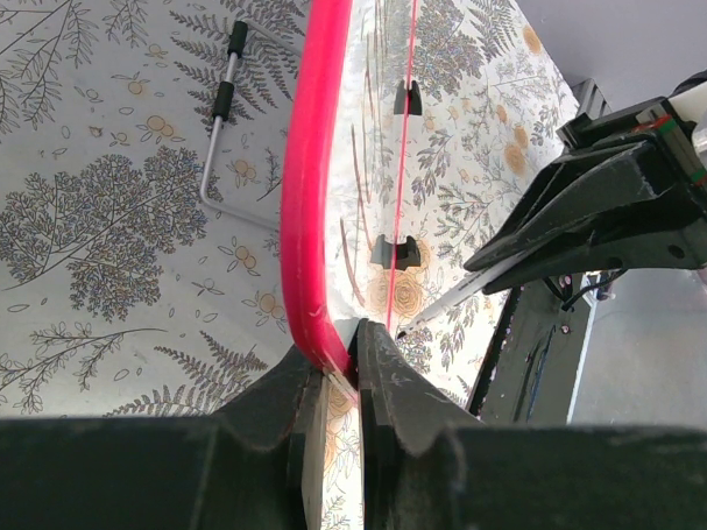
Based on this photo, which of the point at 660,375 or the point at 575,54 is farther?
the point at 575,54

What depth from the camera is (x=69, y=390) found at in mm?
248

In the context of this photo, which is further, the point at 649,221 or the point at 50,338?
the point at 50,338

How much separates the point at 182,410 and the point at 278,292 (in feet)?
0.319

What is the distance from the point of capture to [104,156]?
0.938 feet

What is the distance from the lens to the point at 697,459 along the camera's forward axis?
0.032 m

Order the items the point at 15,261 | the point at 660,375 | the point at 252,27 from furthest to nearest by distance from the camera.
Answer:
1. the point at 660,375
2. the point at 252,27
3. the point at 15,261

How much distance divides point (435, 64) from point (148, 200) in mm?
346

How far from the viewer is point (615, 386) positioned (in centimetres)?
60.3

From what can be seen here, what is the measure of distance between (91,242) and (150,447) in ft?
0.894

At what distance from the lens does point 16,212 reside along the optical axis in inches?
9.92

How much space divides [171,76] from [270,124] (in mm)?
73

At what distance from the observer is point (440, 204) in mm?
471

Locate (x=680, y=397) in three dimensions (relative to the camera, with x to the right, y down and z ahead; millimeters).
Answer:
(475, 193, 716)

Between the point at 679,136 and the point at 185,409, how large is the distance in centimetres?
27.3

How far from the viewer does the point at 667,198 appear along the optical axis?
0.683 feet

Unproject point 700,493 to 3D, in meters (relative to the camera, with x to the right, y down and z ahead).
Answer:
(0.022, 0.014, 0.031)

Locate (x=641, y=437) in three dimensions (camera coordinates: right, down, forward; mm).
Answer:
(19, 11, 33)

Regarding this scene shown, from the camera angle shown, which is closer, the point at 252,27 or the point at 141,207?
the point at 141,207

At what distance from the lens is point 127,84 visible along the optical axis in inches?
12.00

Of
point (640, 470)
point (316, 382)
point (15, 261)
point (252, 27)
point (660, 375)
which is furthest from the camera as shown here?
point (660, 375)

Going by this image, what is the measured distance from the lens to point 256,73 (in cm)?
36.8

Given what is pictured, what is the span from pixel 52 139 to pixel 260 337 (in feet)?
0.533
